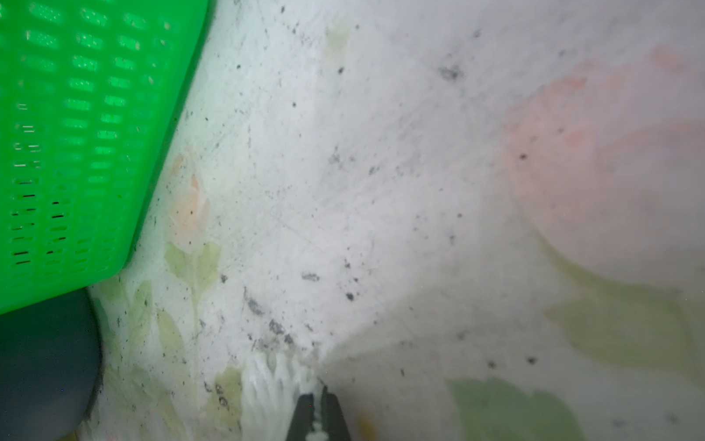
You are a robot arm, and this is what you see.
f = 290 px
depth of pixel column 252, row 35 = 11.6 centimetres
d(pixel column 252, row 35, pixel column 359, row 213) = 8.1 centimetres
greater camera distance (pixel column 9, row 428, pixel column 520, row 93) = pixel column 9, row 428
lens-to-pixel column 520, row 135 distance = 7.3 centimetres
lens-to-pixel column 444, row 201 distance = 8.1 centimetres
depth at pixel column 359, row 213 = 9.3 centimetres
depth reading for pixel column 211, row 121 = 13.0 centimetres
